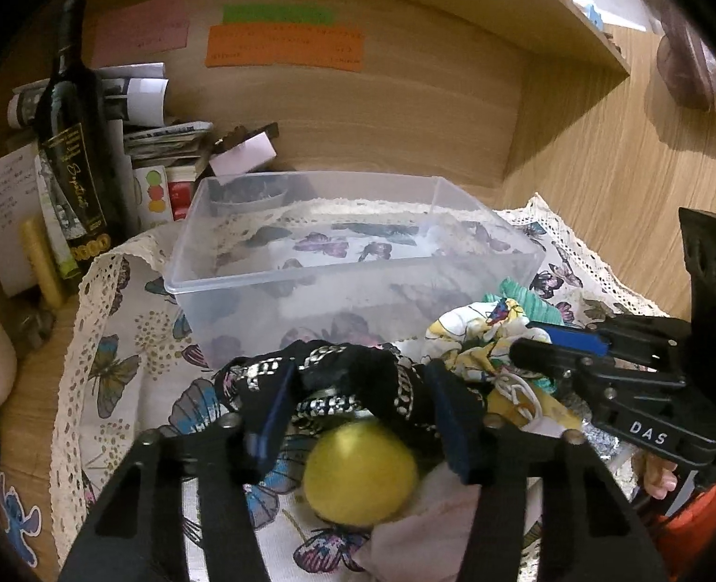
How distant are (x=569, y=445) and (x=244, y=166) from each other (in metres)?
0.343

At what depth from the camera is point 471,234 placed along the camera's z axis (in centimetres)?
26.9

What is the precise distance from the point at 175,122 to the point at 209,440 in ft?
1.144

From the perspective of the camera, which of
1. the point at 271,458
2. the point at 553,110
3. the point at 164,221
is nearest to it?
the point at 271,458

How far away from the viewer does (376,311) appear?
174 mm

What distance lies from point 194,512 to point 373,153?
45.0 cm

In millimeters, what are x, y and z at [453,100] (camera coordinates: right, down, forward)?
(151, -307, 370)

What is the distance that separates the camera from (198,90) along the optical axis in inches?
10.10

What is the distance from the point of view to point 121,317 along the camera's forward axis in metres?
0.172

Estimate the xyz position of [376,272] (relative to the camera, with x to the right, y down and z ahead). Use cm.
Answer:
(1.0, -0.9, 15.0)

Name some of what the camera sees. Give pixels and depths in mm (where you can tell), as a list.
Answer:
- clear plastic bin (349, 271)
- dark wine bottle (77, 145)
- butterfly cloth (143, 337): 165 mm
- yellow ball (360, 473): 94 mm

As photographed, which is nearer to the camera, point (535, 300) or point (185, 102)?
point (535, 300)

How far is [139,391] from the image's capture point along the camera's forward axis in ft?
0.430

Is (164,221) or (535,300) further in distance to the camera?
(164,221)

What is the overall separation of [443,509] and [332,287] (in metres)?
0.116

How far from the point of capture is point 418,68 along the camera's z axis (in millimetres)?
324

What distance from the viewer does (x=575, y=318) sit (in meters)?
0.238

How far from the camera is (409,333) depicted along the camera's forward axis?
0.675 feet
